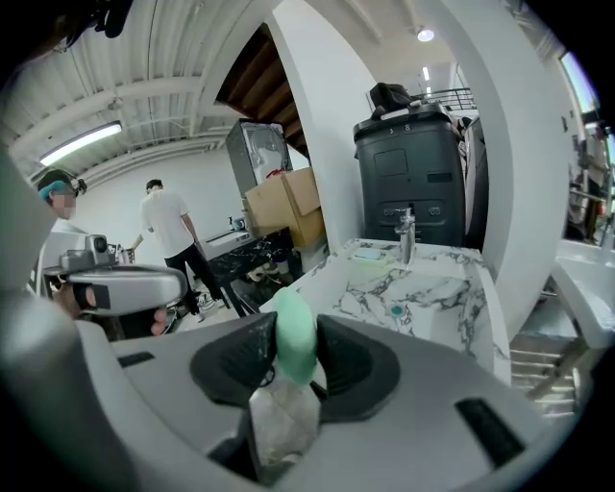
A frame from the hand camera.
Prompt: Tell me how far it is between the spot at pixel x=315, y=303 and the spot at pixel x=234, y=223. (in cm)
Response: 114.3

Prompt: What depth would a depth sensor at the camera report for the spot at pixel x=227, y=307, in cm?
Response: 154.2

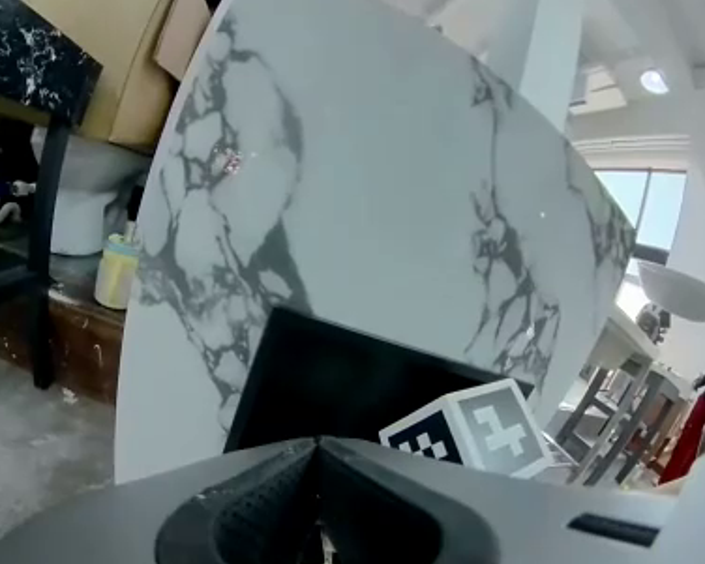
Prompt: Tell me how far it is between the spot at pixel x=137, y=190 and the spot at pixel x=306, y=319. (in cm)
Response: 131.0

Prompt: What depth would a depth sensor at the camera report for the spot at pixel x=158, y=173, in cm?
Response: 13.8

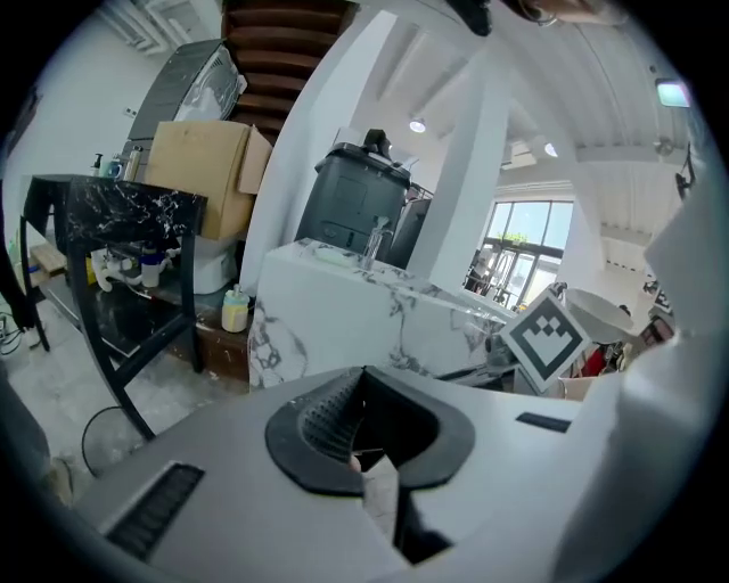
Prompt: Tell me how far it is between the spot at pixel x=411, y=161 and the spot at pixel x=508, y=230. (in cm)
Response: 429.6

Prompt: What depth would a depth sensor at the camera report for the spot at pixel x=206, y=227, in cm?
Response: 51.8

